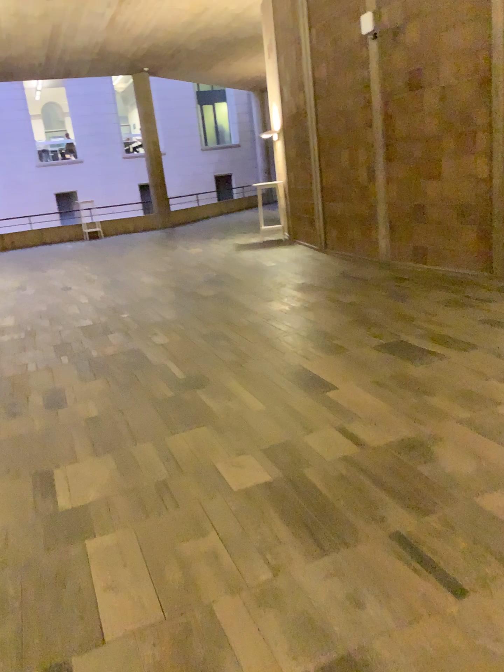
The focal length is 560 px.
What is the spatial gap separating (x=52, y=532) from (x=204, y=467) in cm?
77

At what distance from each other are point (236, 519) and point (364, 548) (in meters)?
0.56

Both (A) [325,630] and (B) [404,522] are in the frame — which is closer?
(A) [325,630]

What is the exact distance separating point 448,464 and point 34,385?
10.3ft

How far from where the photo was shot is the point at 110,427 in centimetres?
346

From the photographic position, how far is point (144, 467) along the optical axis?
115 inches

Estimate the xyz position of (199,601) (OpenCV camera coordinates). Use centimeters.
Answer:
(-18, 95, 196)

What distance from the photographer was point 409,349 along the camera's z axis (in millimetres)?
4250

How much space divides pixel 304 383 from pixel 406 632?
2.15 meters

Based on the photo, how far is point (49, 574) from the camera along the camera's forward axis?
218cm

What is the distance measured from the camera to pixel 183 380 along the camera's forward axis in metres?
4.09

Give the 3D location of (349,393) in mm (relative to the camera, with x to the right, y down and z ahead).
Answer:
(623, 413, 3541)

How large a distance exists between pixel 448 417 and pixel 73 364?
3120 millimetres

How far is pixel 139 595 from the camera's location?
6.60 ft

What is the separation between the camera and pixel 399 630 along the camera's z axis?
173 cm

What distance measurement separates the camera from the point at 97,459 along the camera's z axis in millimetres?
3076

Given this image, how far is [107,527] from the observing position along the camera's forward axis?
2459 mm

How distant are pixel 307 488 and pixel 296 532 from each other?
0.33 m

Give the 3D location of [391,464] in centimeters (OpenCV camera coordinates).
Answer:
(67, 65, 266)
